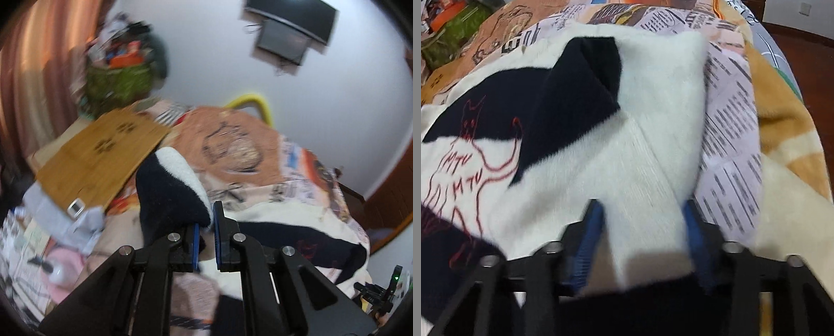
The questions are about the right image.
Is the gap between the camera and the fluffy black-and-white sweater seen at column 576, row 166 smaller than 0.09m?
No.
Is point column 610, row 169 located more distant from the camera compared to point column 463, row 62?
No.
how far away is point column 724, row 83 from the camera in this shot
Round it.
0.14m.
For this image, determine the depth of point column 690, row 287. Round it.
0.10m.
